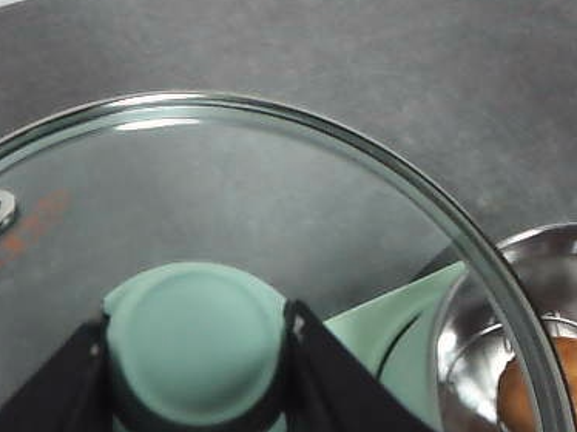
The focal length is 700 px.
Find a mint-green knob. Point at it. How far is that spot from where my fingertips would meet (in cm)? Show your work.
Where the fingertips would meet: pixel (204, 330), depth ≈ 12.3 cm
Mint-green knob: pixel (195, 327), depth ≈ 10.8 cm
Forward = object depth - fingertip depth = 10.8 - 12.3 = -1.5 cm
Right of the fingertips ≈ -0.2 cm
Down from the fingertips ≈ -0.4 cm
Straight-line distance = √(forward² + right² + down²) = √((-1.5)² + (-0.2)² + (-0.4)²) = 1.6 cm
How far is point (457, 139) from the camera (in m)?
0.487
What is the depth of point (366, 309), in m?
0.372
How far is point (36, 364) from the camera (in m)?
0.169
